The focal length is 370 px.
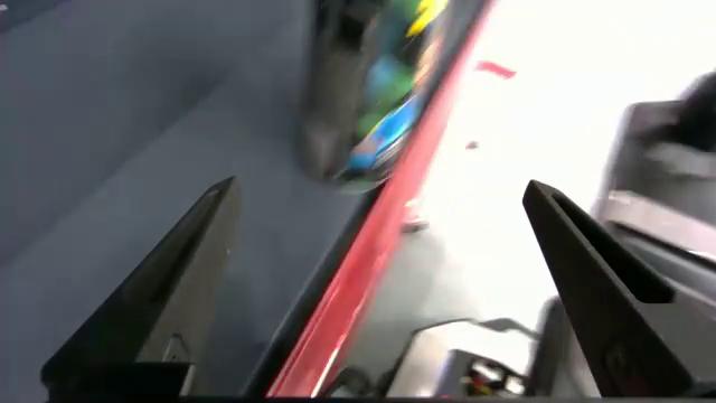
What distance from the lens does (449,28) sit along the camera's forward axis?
0.335 metres

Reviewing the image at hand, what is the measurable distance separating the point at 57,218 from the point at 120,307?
0.171m

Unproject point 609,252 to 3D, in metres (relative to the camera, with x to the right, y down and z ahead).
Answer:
(0.065, 0.011, 0.093)

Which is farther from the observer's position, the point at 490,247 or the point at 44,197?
the point at 490,247

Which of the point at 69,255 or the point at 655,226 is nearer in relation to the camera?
the point at 69,255

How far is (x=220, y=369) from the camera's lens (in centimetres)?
17.1

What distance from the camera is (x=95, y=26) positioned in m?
0.281

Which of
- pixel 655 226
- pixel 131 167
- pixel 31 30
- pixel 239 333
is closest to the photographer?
pixel 239 333

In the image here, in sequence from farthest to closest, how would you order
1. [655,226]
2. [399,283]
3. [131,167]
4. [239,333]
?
[399,283] → [655,226] → [131,167] → [239,333]

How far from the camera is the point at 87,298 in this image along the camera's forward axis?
0.181 metres

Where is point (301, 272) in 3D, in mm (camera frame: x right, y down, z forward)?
(-30, 35, 200)

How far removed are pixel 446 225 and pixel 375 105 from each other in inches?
47.73

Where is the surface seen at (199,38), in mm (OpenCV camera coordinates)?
(-123, -135, 288)

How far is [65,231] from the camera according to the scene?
0.647 feet

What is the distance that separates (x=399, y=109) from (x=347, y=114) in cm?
2.8

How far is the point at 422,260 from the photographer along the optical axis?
1.257 metres

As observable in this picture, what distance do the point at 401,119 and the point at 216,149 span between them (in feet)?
0.396

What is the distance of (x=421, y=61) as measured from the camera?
0.577 ft

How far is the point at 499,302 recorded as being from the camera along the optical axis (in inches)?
48.32

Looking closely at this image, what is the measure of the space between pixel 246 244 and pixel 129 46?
0.633ft

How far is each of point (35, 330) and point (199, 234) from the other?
14.2cm

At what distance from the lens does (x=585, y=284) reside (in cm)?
9.2
